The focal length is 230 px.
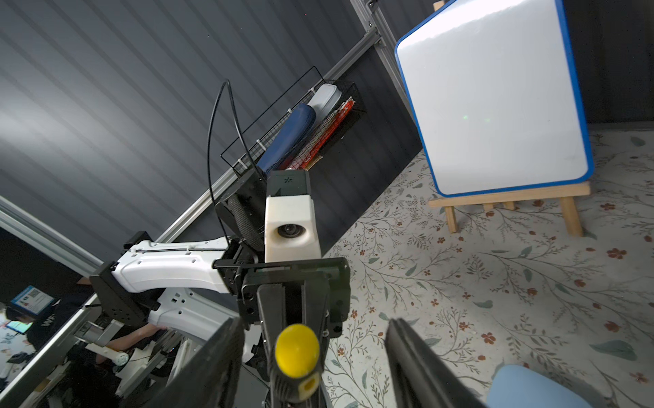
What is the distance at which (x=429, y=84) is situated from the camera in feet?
1.324

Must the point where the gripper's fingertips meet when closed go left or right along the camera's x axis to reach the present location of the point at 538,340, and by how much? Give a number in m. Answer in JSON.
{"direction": "right", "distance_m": 0.299}

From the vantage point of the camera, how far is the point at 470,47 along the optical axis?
0.344 m

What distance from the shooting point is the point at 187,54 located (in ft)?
1.920

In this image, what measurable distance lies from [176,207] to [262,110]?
0.358 metres

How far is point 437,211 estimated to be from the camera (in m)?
0.568

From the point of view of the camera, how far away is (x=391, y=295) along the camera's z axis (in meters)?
0.495

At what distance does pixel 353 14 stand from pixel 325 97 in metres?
0.301

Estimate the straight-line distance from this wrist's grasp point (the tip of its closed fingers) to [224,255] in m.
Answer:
0.228

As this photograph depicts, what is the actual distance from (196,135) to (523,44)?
0.687 m

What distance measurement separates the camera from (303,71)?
2.212 feet

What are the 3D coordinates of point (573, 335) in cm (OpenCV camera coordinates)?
(32.8, 16.2, 29.2)

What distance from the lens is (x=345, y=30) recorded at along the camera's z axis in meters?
0.685

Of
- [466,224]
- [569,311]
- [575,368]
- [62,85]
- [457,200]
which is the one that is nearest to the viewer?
[575,368]

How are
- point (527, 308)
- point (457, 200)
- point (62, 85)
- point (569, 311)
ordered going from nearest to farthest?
point (569, 311) → point (527, 308) → point (457, 200) → point (62, 85)

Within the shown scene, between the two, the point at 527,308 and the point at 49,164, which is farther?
the point at 49,164

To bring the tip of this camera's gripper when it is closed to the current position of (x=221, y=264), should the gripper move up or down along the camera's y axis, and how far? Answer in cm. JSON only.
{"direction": "down", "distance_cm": 2.2}

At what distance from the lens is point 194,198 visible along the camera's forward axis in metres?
0.662

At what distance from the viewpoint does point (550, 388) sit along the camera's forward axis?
25.1cm

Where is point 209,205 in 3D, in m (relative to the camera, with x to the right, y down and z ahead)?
(-0.317, 0.017, 0.679)

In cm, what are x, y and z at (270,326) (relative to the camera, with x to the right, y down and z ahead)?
(-3.2, 8.3, 16.1)

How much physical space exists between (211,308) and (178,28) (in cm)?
62.2

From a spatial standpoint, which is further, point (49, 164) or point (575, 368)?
point (49, 164)

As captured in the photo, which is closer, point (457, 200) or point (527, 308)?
point (527, 308)

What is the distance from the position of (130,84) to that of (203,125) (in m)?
0.179

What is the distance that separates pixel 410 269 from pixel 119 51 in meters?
0.830

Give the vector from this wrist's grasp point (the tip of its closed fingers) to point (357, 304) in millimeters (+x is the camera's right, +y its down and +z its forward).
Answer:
(93, 178, 439)
